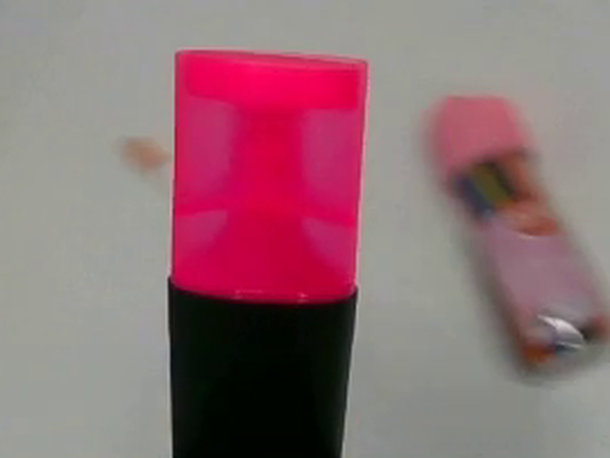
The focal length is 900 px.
- Point <595, 121> — depth?
- The depth is 421mm.
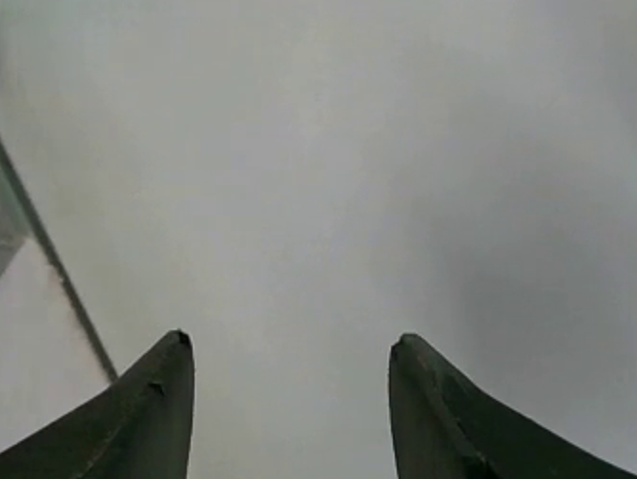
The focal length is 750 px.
- Point <254, 56> — depth?
- The depth is 378mm.
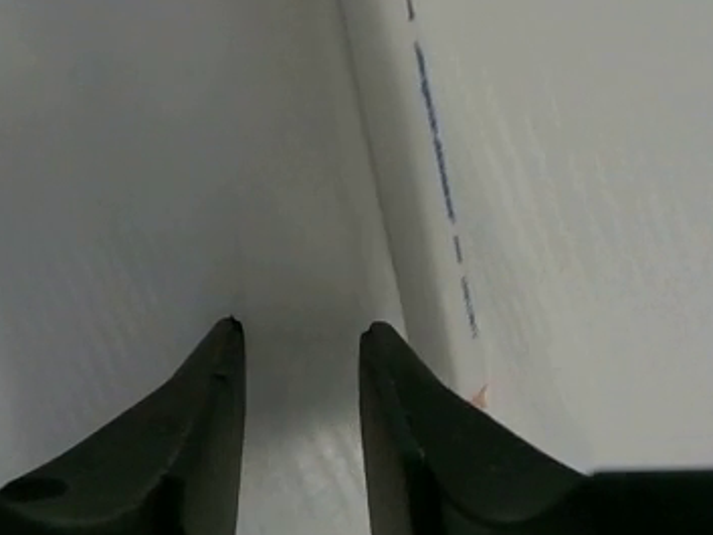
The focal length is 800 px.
- Point <132, 174> — depth?
- The depth is 140mm.
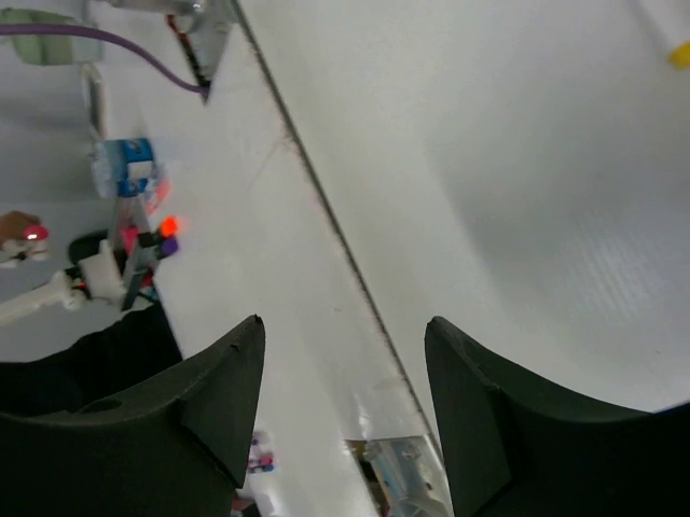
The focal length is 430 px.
- Point <173, 293> — depth?
- The depth is 781mm.
